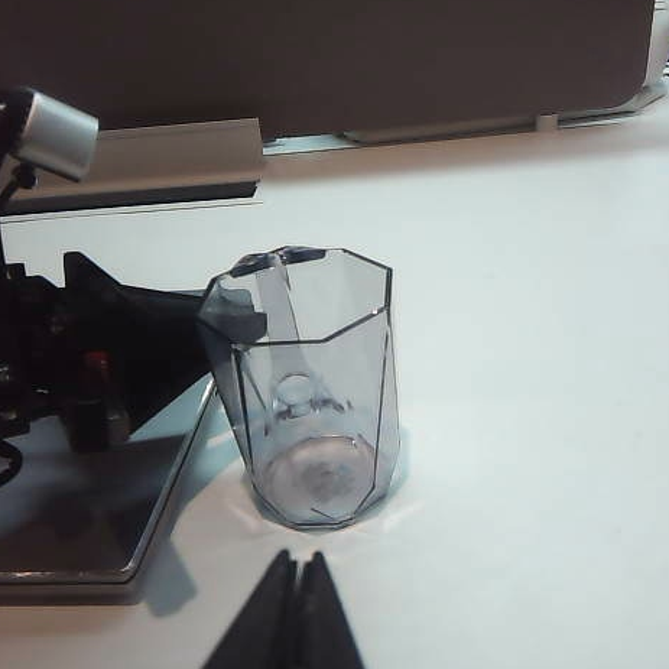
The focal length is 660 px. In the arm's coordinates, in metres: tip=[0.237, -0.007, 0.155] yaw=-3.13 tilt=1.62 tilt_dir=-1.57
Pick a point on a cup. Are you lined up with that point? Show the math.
Cup: at (318, 398)
Where the gripper would land if it went straight down: below the image
Gap right in the image ≈ -0.015 m
Gap up in the image ≈ 0.133 m
Image right, in the arm's axes = (cos(yaw), sin(yaw)) = (cos(-3.13), sin(-3.13)) = (-1.000, -0.012)
Image up, in the arm's axes = (-sin(yaw), cos(yaw)) = (0.012, -1.000)
Move = gap right × image right + gap up × image up = -0.015 × (-1.000, -0.012) + 0.133 × (0.012, -1.000) = (0.017, -0.133) m
Goal = tip + move = (0.237, -0.007) + (0.017, -0.133) = (0.254, -0.140) m
Distance to move = √(0.017² + (-0.133)²) = 0.134 m
Lined up (within 0.02 m)? 0.134 ≥ 0.02, so no
